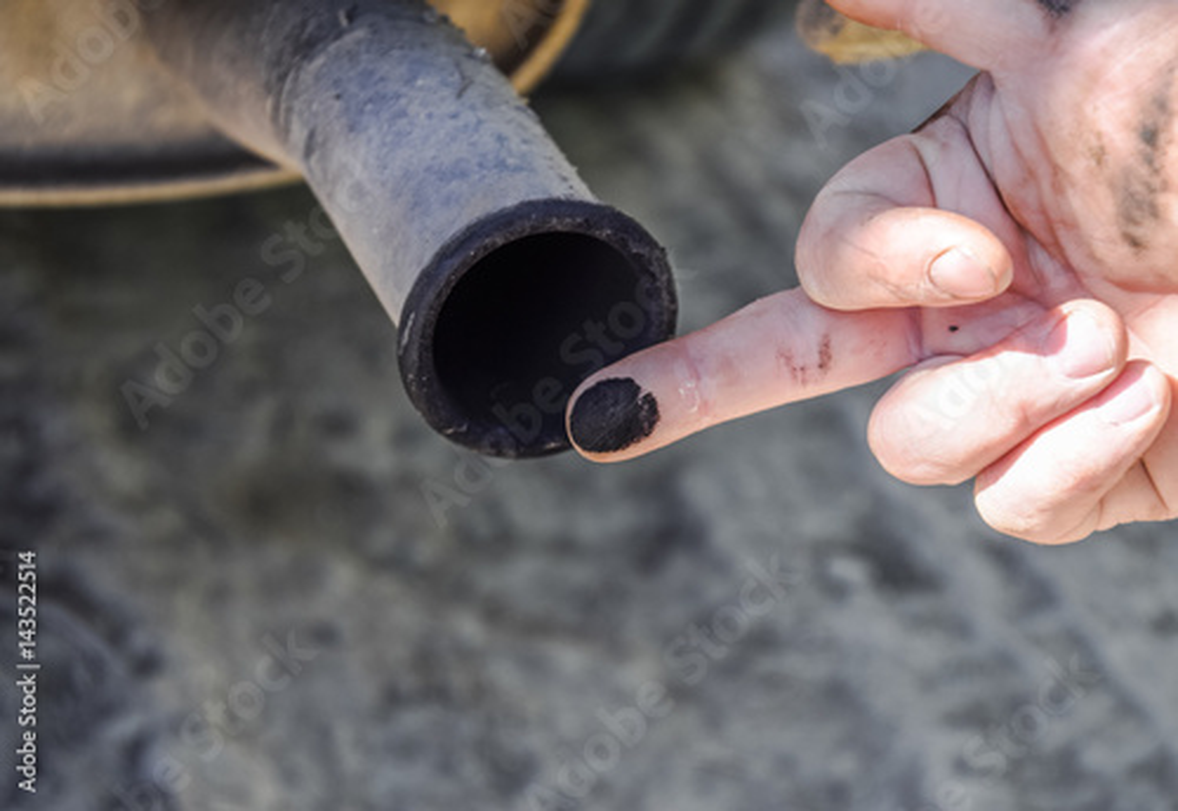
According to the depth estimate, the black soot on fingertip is 0.311 meters from the camera.
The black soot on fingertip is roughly 0.014 meters across.
